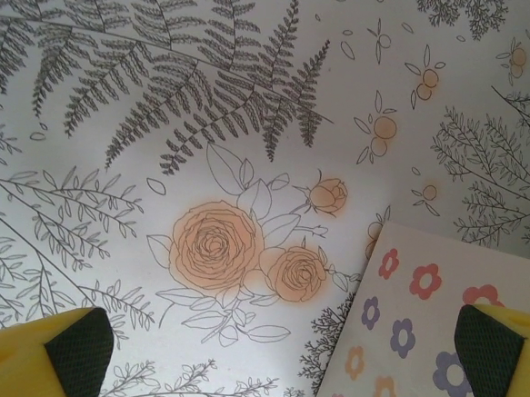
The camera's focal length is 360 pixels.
<question>Is the separation between the paper at (395, 360) and the tool tip below 9.6 centimetres?
[A] No
[B] Yes</question>
<answer>[B] Yes</answer>
